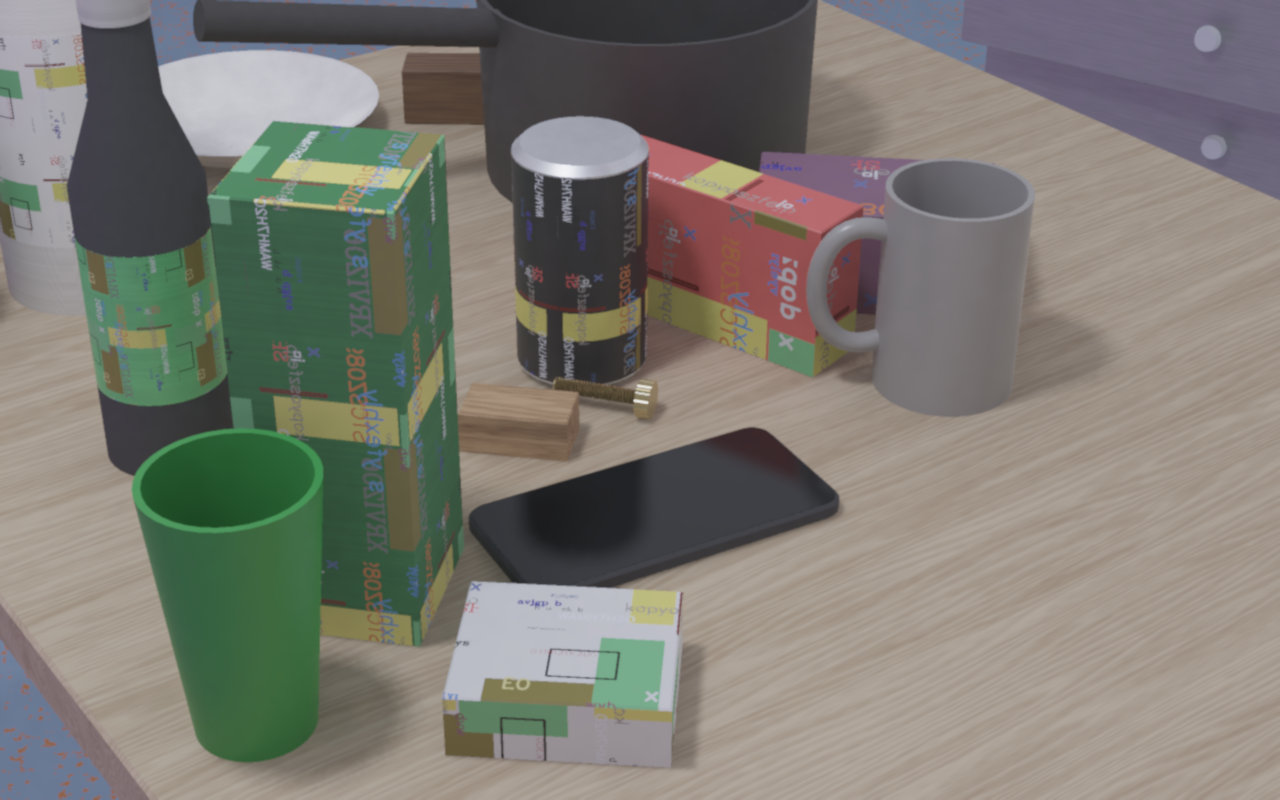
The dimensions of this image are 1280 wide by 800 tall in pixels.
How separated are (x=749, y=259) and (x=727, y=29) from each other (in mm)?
313

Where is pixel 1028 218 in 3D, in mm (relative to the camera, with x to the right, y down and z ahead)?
(183, -85, 950)

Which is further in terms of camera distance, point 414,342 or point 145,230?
point 145,230

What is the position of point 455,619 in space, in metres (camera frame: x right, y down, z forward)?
(-0.077, 0.092, 0.846)

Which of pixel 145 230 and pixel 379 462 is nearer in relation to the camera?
pixel 379 462

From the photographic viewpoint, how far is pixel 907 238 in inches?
37.39

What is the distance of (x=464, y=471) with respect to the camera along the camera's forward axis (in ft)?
3.09

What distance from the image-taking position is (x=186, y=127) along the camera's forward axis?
1270 mm

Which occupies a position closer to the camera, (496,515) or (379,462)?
(379,462)

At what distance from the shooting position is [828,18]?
4.769 ft

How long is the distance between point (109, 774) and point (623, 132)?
387 mm

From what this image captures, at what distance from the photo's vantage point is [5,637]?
0.87 metres

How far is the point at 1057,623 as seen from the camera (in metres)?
0.85

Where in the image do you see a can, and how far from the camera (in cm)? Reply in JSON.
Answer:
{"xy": [581, 249], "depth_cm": 96.1}

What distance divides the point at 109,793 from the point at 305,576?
3.437ft

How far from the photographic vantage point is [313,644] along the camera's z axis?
0.76 meters

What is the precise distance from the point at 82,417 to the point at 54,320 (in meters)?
0.10

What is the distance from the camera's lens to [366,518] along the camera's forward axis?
0.80 metres
